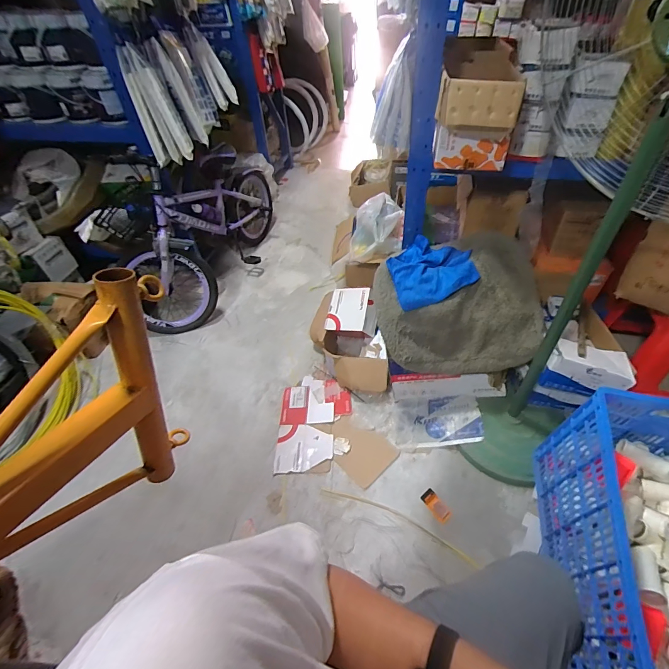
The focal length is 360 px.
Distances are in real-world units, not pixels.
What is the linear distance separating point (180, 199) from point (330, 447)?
1188mm

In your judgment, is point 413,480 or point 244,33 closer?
point 413,480

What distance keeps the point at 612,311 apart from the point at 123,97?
1950mm

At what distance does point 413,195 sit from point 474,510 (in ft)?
3.431

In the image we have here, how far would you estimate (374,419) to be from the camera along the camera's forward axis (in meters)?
1.355

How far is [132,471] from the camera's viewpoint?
2.440ft

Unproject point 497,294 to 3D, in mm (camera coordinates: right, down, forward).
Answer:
(532, -133, 1133)

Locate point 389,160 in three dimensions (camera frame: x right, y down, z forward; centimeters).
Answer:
(40.9, -126.3, 254.0)

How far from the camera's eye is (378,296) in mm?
1188

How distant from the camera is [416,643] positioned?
35.1 cm

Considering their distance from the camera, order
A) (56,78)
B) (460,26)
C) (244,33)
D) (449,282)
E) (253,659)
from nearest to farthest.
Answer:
(253,659)
(449,282)
(56,78)
(460,26)
(244,33)

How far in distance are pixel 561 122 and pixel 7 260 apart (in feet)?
6.287

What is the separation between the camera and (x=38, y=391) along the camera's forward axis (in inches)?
20.13

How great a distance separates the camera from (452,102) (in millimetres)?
881

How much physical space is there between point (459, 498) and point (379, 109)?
1.213 metres

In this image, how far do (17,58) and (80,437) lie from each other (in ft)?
4.497

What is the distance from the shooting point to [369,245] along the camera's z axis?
1463 millimetres

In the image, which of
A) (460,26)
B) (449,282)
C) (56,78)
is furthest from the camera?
(460,26)

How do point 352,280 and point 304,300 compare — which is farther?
point 304,300

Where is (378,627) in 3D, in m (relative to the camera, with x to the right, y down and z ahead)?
(0.045, 0.283, 0.361)

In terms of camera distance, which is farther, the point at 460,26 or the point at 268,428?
the point at 460,26

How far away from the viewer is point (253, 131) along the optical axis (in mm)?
2360

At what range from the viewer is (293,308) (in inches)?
70.84
